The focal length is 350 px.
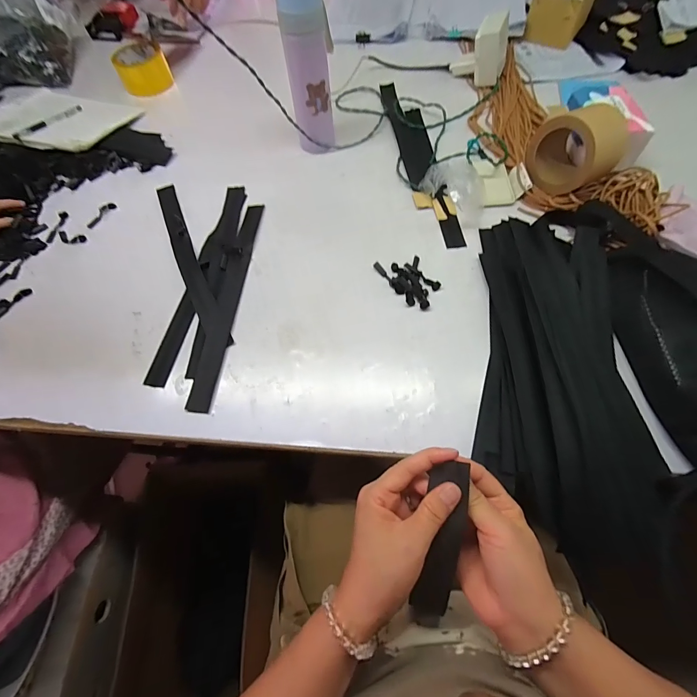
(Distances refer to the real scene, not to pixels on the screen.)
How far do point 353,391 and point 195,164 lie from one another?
509mm

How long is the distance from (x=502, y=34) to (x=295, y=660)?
0.931 metres

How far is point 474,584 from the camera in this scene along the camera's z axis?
0.282 m

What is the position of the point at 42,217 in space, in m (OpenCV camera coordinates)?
(-0.518, -0.221, 0.595)

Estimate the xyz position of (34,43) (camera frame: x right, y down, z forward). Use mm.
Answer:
(-654, -635, 732)

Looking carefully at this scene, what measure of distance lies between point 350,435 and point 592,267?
39.0cm

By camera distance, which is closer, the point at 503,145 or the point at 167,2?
the point at 503,145

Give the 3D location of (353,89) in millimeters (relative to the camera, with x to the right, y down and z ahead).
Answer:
(9, -523, 710)

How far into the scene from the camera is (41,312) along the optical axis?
0.504 metres

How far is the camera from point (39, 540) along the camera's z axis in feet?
1.760

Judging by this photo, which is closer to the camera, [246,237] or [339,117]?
[246,237]

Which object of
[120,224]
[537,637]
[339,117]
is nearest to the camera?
[537,637]

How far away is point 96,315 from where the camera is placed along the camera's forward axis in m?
0.497

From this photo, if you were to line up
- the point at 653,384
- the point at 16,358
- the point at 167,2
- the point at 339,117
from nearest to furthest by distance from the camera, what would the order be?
1. the point at 653,384
2. the point at 16,358
3. the point at 339,117
4. the point at 167,2

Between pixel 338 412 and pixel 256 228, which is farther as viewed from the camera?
pixel 256 228

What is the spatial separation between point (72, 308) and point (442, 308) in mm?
519

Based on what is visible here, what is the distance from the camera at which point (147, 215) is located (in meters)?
0.582

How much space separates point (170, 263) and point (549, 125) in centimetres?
58.4

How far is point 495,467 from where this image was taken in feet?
1.266

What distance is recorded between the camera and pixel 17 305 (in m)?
0.518

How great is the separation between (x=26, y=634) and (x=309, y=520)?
47.8 cm

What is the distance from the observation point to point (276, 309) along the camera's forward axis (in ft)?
1.629

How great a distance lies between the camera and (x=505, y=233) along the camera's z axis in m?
0.517
